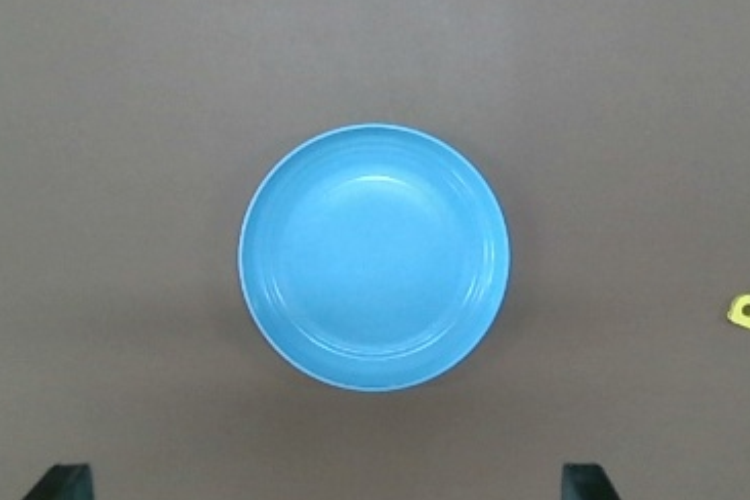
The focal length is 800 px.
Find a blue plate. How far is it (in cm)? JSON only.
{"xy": [373, 257], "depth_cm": 59.7}
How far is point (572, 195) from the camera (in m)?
0.605
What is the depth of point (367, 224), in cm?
59.6
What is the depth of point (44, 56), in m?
0.590
